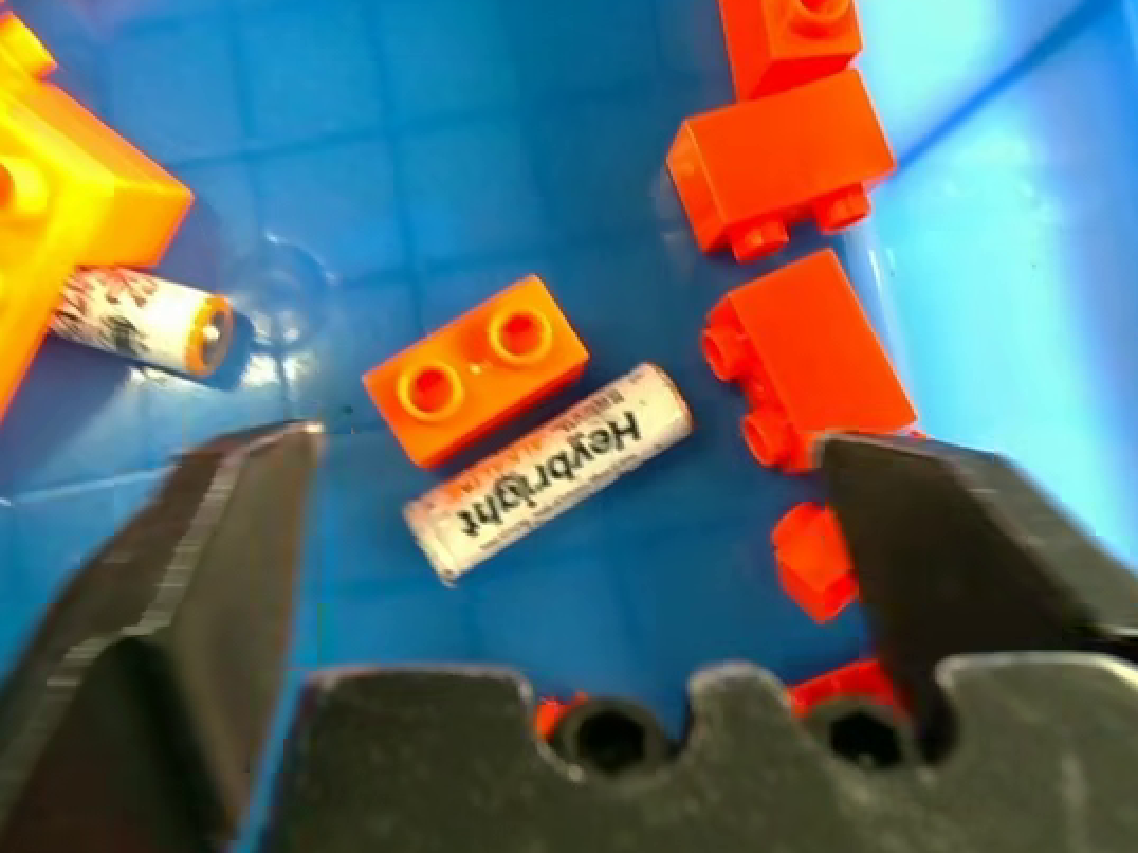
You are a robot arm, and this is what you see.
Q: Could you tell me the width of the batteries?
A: 0.013 m.
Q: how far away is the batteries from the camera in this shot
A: 0.129 m.
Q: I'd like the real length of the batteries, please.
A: 0.047 m.
